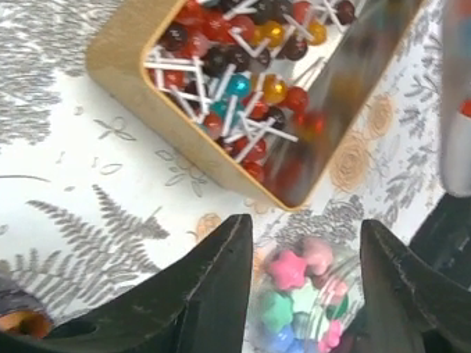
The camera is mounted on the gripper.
(1) Operator check: the teal star candy at 275,305 left or right of TCP? Tell me briefly.
Solution: Going by the photo, left.
(2) Say how far the tool tip is from the gold tin at 353,71. Tell me briefly.
Solution: Around 0.186 m to the gold tin at 353,71.
(3) How much more forward travel do the fingers need to be level with the teal star candy at 275,305? Tell me briefly.
Solution: Roughly 0.060 m.
